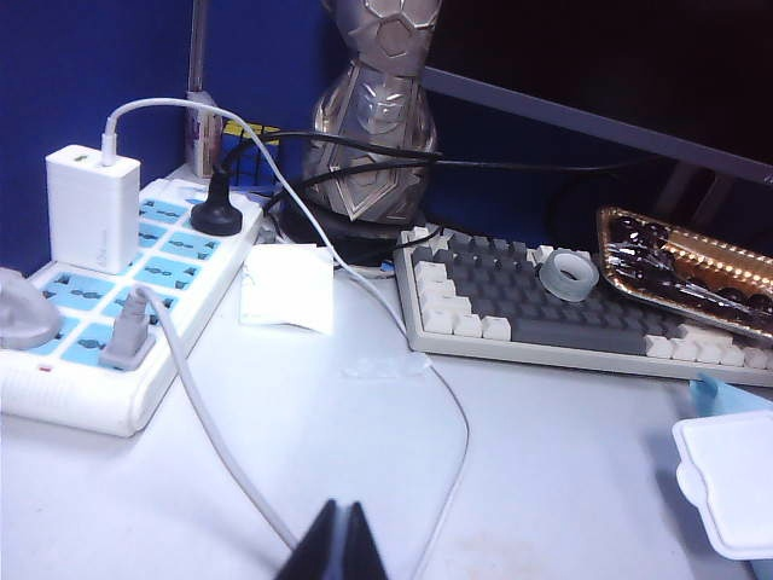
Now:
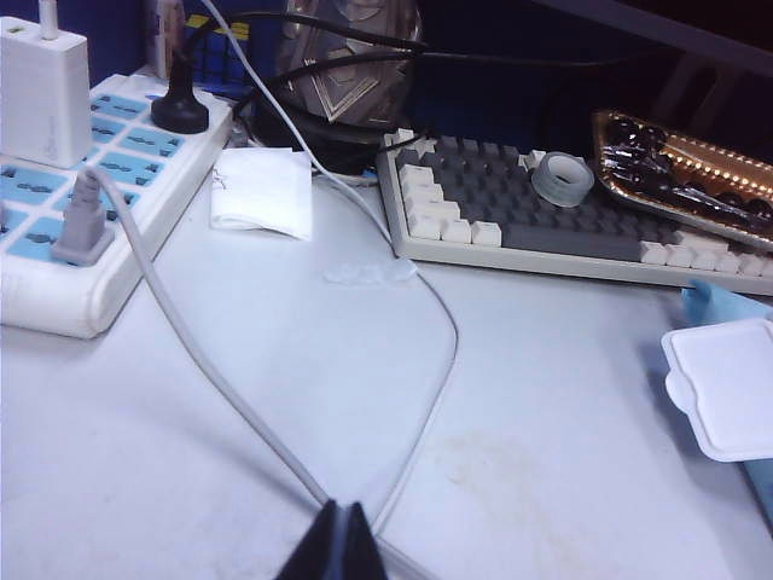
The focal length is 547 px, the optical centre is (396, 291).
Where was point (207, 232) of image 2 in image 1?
[236, 327]
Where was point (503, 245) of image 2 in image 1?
[512, 340]
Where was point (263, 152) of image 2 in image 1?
[290, 249]
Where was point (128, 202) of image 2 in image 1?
[168, 306]
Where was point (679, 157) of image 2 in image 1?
[681, 252]
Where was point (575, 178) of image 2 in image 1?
[581, 274]
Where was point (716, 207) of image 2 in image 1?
[718, 302]
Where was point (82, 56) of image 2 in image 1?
[136, 178]
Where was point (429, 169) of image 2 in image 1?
[442, 265]
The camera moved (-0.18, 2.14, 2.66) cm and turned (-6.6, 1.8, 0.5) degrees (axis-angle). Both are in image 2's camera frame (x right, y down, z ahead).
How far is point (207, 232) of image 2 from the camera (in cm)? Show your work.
Same point in image 1: (236, 327)
Lens distortion: small
With the camera's turn undone = (236, 327) rotated by (6.6, -1.8, -0.5) degrees = (217, 265)
Disparity in y = 265 - 232 = 33 px
Pixels from centre = 265 - 291 = -26 px
Depth = (focal length × move down - pixels from centre × move ahead) / disparity = (547 × 2.14 - (-26) × 2.66) / 33 = (1170.58 - (-69.16)) / 33 = 1239.74 / 33 = 37.6 cm
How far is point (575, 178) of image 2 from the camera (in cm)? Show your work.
Same point in image 1: (581, 274)
Lens distortion: small
With the camera's turn undone = (581, 274) rotated by (6.6, -1.8, -0.5) degrees = (563, 209)
Disparity in y = 209 - 178 = 31 px
Pixels from centre = 209 - 291 = -82 px
Depth = (focal length × move down - pixels from centre × move ahead) / disparity = (547 × 2.14 - (-82) × 2.66) / 31 = (1170.58 - (-218.12)) / 31 = 1388.7 / 31 = 44.8 cm
